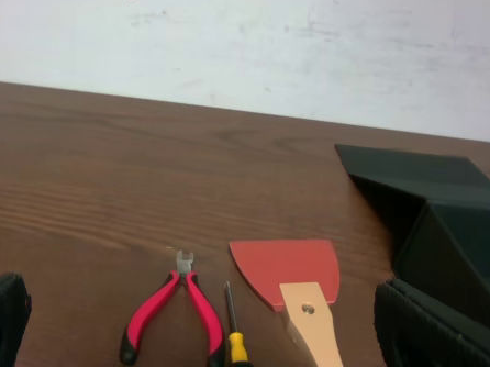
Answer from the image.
Q1. which vertical way in the frame should the gripper move to stay clear of the yellow-handled screwdriver at [241, 351]?
A1. up

Q2. Answer right or left: which side of the orange scraper at [290, 269] is the gripper on in the image?
A2. left

Q3. Assuming the yellow-handled screwdriver at [241, 351] does not move, does the gripper need to slide leftward to line up with it? (yes/no)
A3. No

